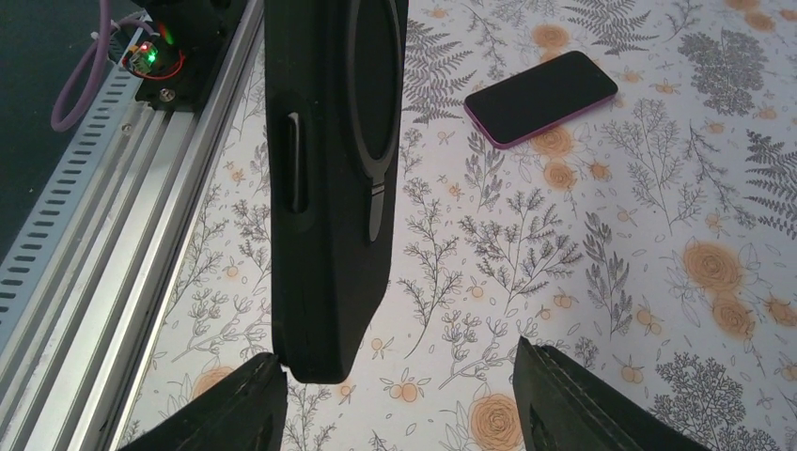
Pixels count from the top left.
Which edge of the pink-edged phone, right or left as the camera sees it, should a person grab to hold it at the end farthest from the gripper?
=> right
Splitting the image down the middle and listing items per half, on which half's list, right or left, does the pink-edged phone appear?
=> right
